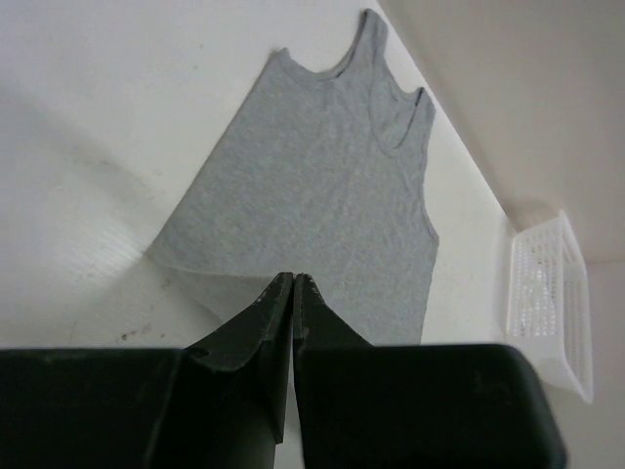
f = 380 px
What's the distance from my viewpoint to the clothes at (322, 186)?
42.6 cm
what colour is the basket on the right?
The basket is white.
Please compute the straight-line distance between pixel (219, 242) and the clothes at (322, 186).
15.2 cm
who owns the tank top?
can't tell from the photo
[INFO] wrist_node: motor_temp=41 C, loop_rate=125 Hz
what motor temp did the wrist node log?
41 C
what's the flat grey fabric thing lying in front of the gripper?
a sleeveless top
